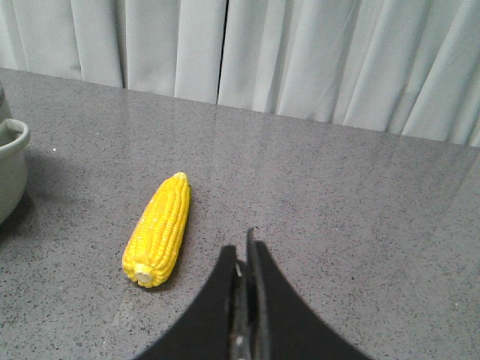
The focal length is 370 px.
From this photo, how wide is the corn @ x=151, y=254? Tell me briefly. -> Looks like 4.9 cm.
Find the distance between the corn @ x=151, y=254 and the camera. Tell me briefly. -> Estimated at 35.7 cm.
